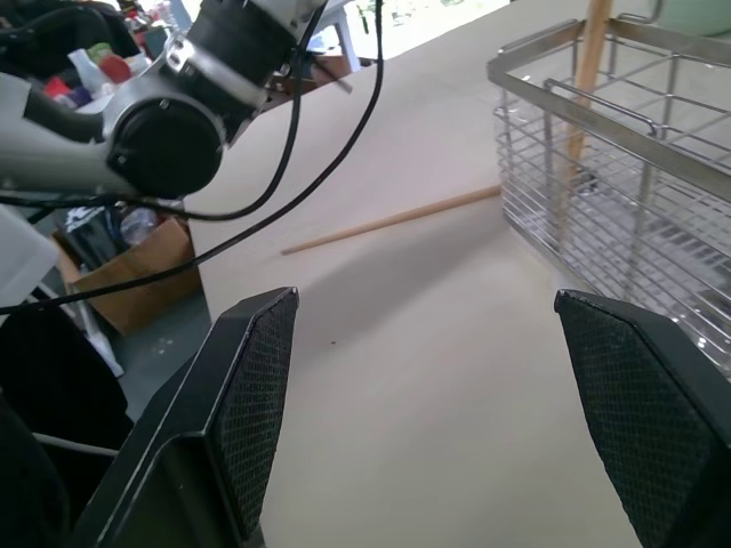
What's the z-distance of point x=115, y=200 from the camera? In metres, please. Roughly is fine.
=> 0.29m
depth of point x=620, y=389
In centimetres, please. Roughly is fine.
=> 7cm
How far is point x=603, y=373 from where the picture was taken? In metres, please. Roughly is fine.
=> 0.08m
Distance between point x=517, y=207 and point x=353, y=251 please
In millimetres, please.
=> 146mm
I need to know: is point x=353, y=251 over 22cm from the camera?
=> yep
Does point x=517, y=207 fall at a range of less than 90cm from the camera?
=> yep
